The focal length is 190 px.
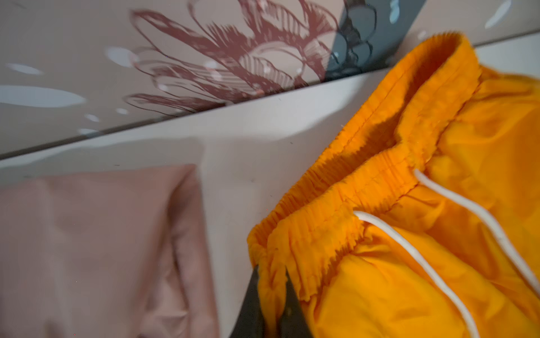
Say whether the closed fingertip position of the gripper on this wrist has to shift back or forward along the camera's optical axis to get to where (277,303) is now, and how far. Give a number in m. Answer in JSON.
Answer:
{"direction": "back", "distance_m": 0.024}

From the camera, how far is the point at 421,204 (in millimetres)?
159

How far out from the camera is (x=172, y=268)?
15.1cm

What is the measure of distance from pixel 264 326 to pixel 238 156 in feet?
0.492

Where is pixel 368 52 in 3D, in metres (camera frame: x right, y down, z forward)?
(0.115, -0.120, 0.217)

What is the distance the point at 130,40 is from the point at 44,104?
109 millimetres

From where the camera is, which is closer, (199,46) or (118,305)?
(118,305)

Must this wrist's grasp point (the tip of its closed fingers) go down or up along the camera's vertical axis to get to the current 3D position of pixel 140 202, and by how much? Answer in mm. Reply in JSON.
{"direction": "up", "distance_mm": 26}

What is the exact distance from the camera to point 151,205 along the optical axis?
13.1 centimetres

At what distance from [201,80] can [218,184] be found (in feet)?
0.327

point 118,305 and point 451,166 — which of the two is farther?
point 451,166

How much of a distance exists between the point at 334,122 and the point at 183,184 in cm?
16.3

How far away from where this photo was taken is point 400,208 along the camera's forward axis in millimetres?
159

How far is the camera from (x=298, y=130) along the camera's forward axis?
20.4 centimetres

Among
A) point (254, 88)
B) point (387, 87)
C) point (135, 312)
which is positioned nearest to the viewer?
point (135, 312)

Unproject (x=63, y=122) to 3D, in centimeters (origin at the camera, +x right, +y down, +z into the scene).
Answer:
(-21.2, -4.1, 19.6)

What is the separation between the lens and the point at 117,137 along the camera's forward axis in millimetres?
203

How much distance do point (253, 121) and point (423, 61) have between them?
170 mm

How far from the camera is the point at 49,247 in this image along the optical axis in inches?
5.58

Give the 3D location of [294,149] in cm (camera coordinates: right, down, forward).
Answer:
(2.7, -1.4, 19.9)

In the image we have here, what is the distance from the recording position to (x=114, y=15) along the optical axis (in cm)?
12.8

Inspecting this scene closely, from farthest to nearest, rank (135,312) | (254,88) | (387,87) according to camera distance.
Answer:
(254,88), (387,87), (135,312)

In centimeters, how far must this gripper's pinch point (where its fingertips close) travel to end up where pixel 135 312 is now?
8.9

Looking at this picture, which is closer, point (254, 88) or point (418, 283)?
point (418, 283)

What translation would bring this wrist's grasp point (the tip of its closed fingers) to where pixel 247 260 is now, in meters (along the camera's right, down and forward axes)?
(-0.019, 0.031, 0.080)

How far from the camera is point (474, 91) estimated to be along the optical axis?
0.575ft
